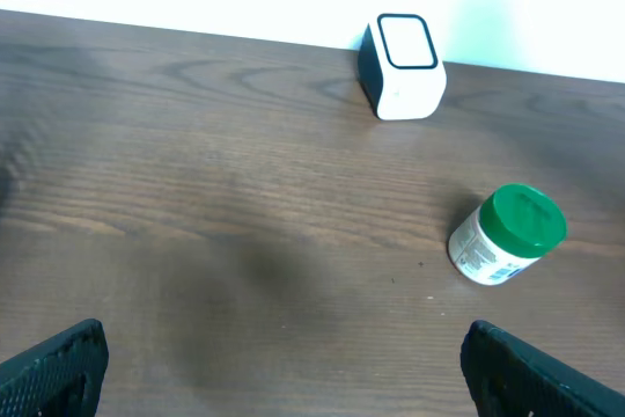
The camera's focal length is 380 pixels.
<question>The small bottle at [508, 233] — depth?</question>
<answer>about 31.2 centimetres</answer>
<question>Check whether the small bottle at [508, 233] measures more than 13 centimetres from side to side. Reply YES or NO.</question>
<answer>NO</answer>
